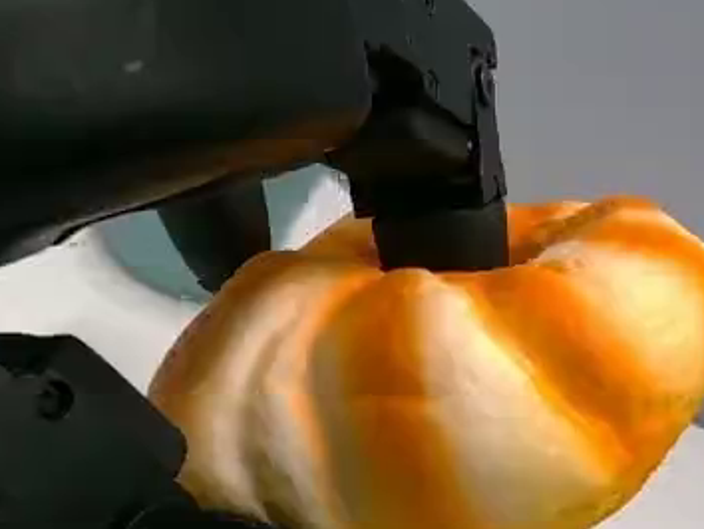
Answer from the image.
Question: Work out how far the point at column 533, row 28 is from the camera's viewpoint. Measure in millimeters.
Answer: ~376 millimeters.

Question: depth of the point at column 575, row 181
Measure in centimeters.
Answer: ~40.3 centimeters.

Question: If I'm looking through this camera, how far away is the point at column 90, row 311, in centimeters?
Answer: ~28.3 centimeters.

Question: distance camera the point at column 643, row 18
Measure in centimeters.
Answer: ~35.8 centimeters.

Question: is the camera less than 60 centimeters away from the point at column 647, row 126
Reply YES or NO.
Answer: YES.

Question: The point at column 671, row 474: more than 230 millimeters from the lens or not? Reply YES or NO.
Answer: YES.

